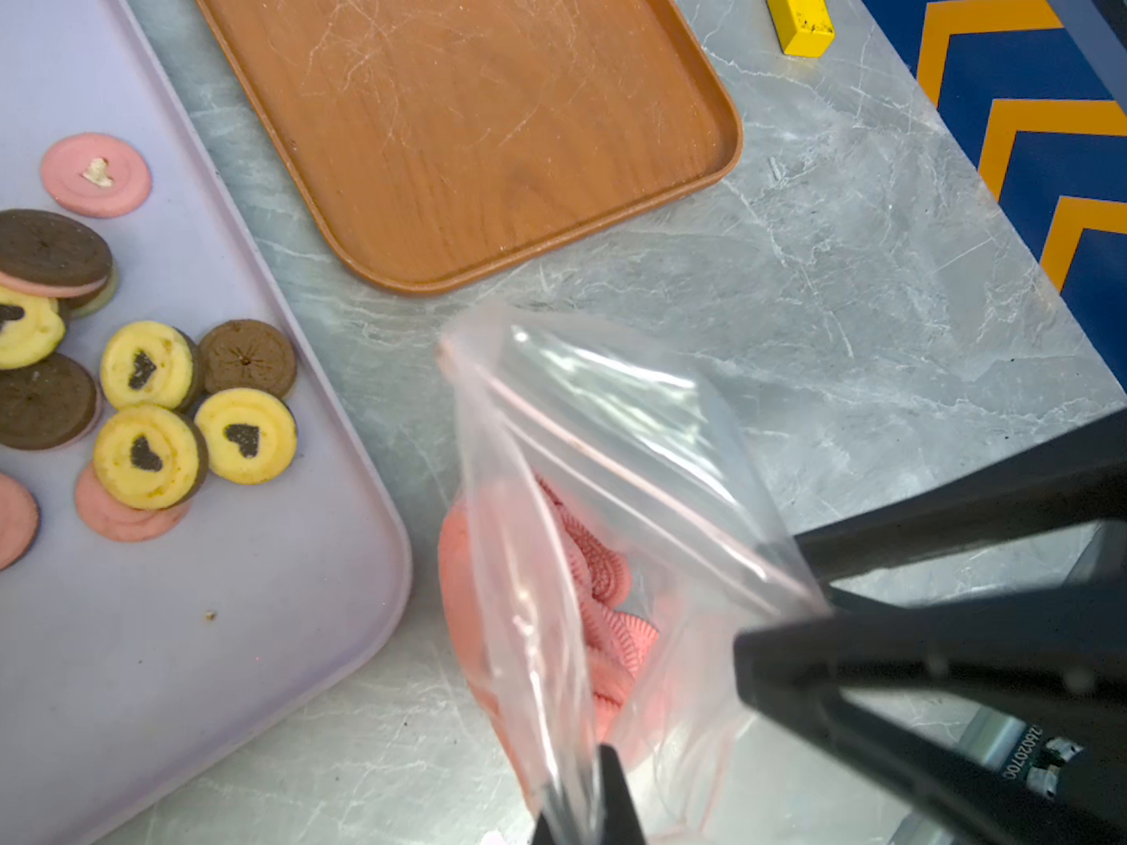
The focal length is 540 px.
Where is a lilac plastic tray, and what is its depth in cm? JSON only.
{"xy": [43, 691], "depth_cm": 16.0}
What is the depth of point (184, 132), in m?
0.204
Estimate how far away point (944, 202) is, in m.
0.346
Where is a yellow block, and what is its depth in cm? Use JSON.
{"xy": [801, 45], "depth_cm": 32.7}
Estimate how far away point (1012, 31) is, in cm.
36.7
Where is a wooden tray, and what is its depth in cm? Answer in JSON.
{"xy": [475, 128], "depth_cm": 24.7}
